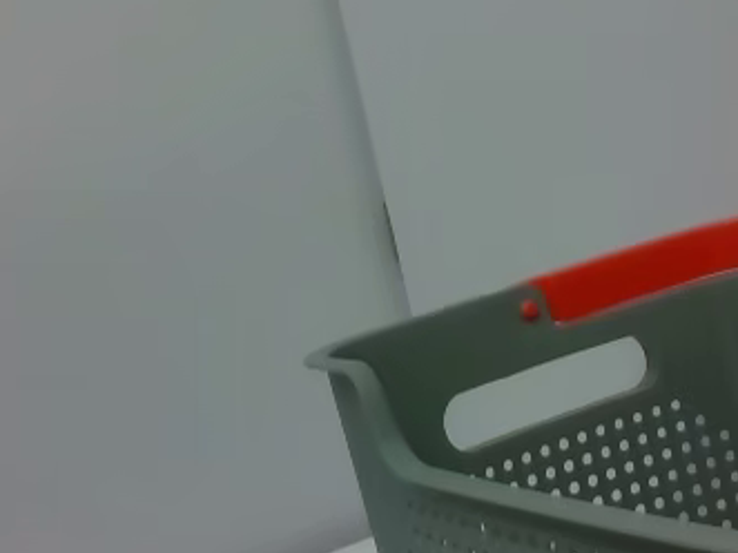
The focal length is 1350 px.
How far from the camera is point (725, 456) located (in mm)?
637

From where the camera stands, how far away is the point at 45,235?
87.9 centimetres

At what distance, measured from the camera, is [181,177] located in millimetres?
913

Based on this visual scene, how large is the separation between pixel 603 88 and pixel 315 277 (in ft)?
0.857

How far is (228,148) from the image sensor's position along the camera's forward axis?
0.925 metres

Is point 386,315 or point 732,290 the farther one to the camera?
point 386,315

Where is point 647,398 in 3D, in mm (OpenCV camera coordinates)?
(127, 56, 625)

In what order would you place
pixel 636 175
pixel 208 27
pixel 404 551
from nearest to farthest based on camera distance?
1. pixel 404 551
2. pixel 636 175
3. pixel 208 27

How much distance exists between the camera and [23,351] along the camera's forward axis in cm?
87.6

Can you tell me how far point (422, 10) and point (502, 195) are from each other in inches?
5.31

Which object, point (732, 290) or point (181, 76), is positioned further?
point (181, 76)

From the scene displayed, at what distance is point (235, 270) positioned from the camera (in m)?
0.929

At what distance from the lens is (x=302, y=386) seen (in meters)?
0.950

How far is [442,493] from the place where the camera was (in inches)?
17.48

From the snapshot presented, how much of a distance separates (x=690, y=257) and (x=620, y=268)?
0.035 meters

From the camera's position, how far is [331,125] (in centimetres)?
95.4

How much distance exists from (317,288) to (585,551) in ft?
1.904

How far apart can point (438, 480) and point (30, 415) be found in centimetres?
49.6

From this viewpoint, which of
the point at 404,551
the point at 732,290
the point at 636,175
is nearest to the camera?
the point at 404,551

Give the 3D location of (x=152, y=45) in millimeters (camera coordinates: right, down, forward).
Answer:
(-145, -155, 904)

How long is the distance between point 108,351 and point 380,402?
1.485 ft

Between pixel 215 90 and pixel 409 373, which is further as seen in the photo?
pixel 215 90

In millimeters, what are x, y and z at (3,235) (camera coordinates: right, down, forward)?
(-237, -27, 870)
